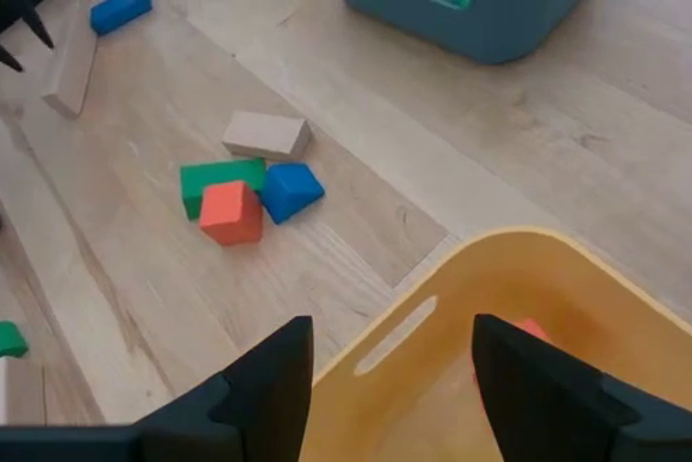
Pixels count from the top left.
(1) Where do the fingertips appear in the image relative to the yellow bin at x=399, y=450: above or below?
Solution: above
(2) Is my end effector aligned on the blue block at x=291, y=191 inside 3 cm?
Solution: no
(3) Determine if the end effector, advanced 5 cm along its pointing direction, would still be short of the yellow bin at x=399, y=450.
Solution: yes
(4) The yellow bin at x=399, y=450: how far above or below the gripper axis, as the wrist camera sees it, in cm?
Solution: down 11.7 cm
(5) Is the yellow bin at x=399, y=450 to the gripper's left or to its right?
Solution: right
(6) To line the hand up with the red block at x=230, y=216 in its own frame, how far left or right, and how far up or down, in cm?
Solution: left 8.4 cm, down 2.2 cm
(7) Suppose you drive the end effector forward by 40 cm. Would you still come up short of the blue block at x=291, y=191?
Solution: no
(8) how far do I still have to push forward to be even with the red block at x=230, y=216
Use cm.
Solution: about 17.7 cm
